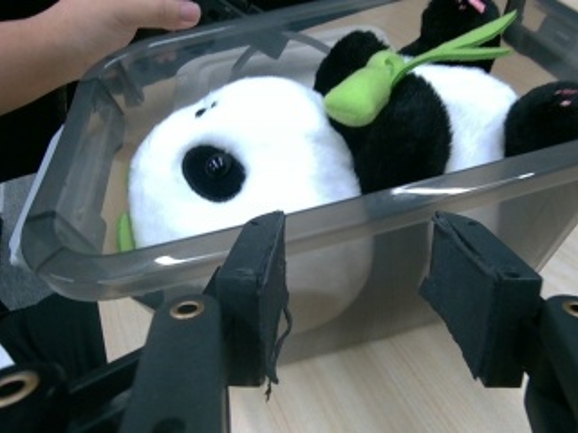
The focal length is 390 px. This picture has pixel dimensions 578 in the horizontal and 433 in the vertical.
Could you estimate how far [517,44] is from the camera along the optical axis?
8.63 inches

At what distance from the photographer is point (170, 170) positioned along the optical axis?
18.0 cm

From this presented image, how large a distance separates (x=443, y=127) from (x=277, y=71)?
13.6 centimetres

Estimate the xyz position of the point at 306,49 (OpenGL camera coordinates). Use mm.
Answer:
(12, 113, -264)

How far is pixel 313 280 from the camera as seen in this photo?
159 mm

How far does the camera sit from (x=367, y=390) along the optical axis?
0.203m

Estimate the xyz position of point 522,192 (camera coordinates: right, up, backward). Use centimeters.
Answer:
(7.8, 0.8, -12.4)

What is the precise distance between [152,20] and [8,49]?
0.388ft

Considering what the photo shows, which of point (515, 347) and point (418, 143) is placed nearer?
point (515, 347)

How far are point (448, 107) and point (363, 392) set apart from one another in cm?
14.9

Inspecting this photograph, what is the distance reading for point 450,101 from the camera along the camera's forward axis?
17.6 centimetres

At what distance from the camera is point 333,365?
215mm

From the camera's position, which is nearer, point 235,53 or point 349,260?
point 349,260

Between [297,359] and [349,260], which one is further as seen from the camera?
[297,359]

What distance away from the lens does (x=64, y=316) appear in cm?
37.1

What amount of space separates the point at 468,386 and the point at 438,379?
1.5 centimetres

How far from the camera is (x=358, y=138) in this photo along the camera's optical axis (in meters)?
0.182

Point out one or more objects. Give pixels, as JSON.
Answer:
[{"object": "green bamboo sprig", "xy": [394, 69]}]
